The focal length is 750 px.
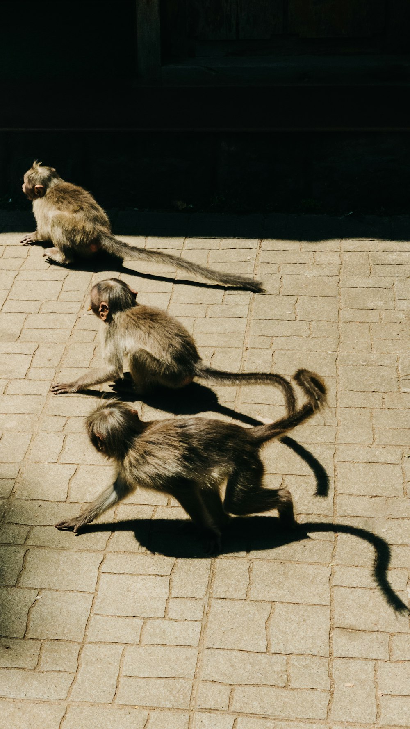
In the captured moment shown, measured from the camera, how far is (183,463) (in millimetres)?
4883

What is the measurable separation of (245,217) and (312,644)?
5.94 meters

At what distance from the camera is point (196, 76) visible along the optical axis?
32.3 ft

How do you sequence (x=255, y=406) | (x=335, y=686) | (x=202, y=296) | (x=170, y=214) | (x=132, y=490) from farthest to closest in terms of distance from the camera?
(x=170, y=214) → (x=202, y=296) → (x=255, y=406) → (x=132, y=490) → (x=335, y=686)

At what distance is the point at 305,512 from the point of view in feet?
17.7

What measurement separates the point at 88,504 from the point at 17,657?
1.26 m

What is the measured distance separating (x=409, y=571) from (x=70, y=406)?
3136 millimetres

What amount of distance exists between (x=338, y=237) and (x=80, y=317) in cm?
327

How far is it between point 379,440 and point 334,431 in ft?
1.20

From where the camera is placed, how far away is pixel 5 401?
6.55 metres

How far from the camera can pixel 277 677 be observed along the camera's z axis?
4.40 meters

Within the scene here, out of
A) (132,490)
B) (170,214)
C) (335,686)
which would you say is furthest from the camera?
(170,214)

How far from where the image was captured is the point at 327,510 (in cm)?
541

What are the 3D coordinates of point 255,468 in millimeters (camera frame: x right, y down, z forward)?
(336, 695, 4984)

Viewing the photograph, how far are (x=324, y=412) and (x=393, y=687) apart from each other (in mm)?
2466

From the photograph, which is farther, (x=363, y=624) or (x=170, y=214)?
(x=170, y=214)

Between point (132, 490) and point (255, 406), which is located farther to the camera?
point (255, 406)

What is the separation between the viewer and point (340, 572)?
4980mm

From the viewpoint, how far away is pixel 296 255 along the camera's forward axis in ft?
27.9

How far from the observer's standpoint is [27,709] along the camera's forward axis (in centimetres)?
428

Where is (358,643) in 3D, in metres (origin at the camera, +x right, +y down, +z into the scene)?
(0.94, 1.71, 4.56)

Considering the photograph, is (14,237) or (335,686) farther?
(14,237)

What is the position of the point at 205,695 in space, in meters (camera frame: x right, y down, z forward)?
(0.00, 1.92, 4.33)
